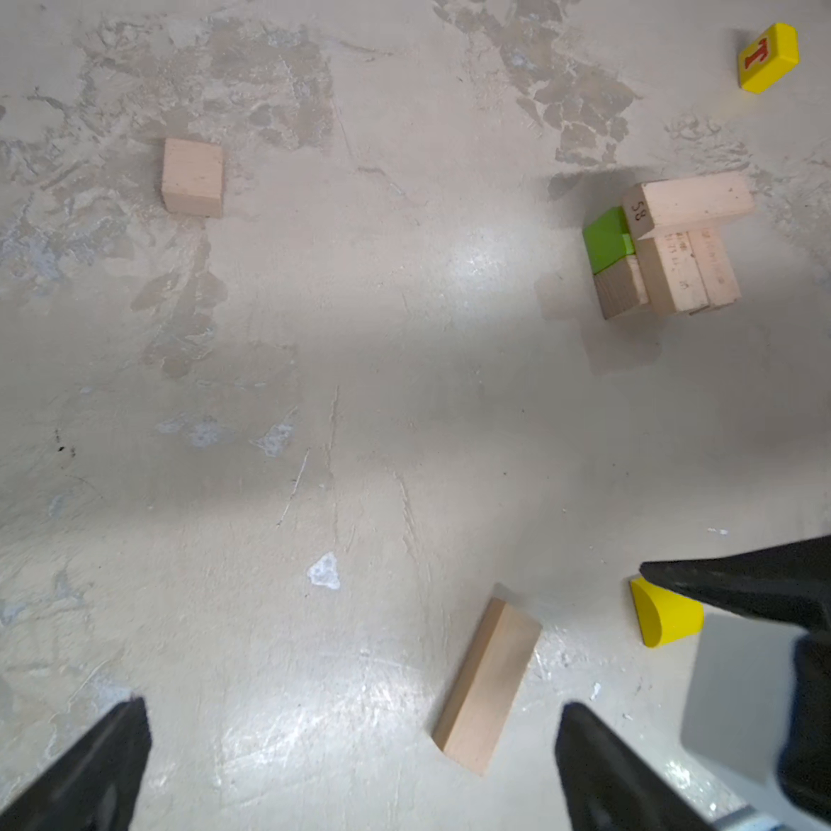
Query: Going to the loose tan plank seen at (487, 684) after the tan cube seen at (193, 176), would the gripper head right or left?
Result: right
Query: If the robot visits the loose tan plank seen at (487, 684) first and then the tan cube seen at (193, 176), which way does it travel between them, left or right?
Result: left
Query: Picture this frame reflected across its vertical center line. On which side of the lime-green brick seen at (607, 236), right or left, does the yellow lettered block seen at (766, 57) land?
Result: left
